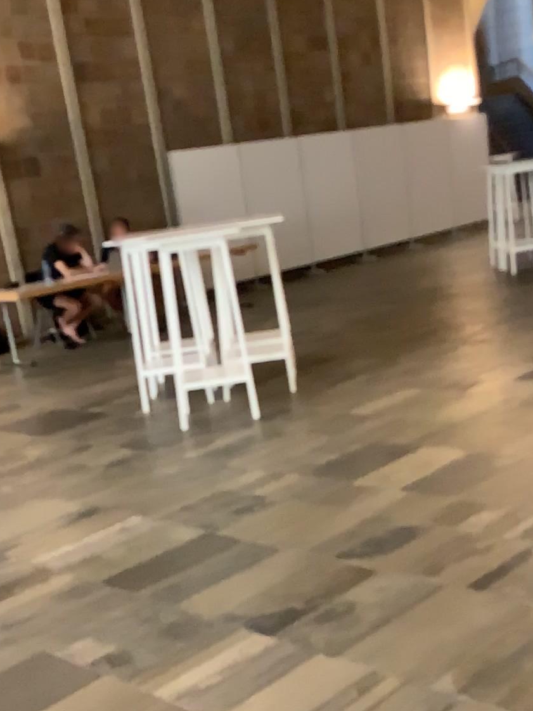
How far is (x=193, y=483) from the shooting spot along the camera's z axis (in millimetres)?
4877

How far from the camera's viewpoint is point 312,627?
127 inches

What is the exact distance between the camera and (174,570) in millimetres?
3879

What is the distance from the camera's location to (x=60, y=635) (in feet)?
11.2

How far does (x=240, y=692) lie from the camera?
2.86 metres

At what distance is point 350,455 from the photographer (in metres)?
4.97

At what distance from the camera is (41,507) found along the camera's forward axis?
4.84 m

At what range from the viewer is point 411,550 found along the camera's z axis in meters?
3.74

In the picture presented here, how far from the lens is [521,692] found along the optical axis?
2654mm
